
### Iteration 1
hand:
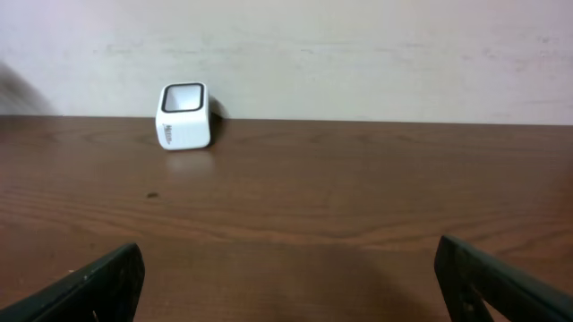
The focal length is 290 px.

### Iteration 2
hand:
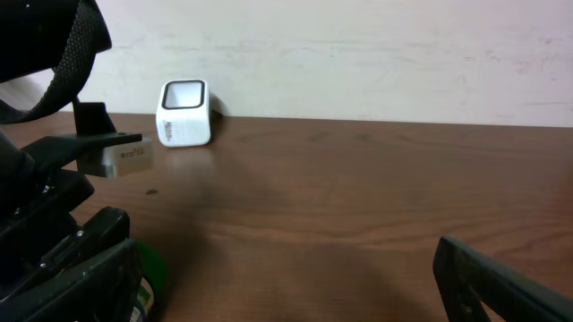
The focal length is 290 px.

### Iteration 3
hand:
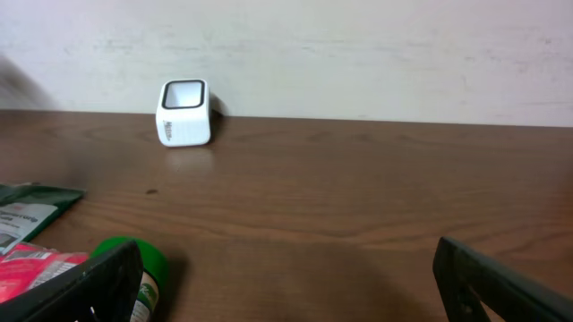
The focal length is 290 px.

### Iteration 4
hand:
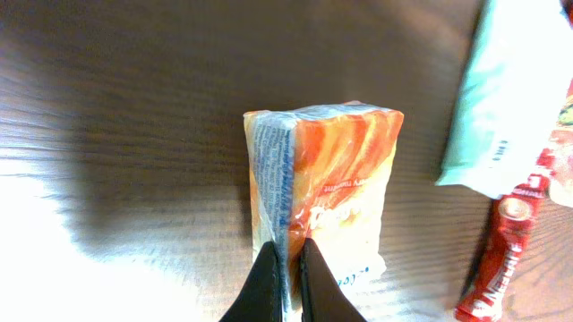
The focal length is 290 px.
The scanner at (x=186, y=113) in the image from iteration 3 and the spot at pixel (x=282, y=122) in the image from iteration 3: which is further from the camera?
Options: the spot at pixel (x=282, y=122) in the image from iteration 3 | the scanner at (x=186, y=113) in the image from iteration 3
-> the spot at pixel (x=282, y=122) in the image from iteration 3
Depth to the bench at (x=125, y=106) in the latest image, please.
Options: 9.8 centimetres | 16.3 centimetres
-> 9.8 centimetres
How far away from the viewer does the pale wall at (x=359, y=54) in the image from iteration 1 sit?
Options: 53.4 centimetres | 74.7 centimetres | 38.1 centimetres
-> 53.4 centimetres
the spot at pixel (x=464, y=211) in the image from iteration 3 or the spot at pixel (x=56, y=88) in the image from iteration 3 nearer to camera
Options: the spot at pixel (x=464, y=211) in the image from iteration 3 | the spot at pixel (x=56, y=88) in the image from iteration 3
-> the spot at pixel (x=464, y=211) in the image from iteration 3
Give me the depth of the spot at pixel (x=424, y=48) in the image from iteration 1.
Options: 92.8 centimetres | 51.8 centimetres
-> 51.8 centimetres
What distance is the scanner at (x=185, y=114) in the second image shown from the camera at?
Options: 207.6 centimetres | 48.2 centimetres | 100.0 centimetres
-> 48.2 centimetres
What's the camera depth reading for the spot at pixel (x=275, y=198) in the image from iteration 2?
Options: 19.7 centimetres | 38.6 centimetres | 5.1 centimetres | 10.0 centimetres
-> 38.6 centimetres
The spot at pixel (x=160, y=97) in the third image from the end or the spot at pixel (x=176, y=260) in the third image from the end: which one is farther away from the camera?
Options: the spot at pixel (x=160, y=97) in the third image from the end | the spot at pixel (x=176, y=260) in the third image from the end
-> the spot at pixel (x=160, y=97) in the third image from the end
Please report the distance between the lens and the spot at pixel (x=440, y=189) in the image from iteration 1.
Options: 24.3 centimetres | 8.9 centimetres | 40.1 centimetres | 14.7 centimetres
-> 40.1 centimetres
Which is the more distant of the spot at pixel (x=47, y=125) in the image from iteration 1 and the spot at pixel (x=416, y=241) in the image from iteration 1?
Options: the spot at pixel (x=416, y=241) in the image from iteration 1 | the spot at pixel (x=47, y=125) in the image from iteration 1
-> the spot at pixel (x=47, y=125) in the image from iteration 1
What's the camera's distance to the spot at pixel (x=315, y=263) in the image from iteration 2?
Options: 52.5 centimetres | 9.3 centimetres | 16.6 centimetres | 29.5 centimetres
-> 29.5 centimetres
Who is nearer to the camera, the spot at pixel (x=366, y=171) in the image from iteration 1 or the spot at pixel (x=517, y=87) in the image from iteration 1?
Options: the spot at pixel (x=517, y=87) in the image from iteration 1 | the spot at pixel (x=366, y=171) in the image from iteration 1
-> the spot at pixel (x=366, y=171) in the image from iteration 1
